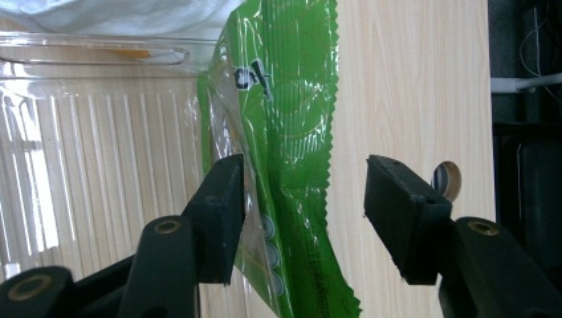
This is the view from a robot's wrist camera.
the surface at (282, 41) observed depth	2.7 inches.
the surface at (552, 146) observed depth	29.1 inches.
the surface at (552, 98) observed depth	51.2 inches.
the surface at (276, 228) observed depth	2.9 inches.
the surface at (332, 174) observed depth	10.3 inches.
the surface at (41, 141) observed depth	7.1 inches.
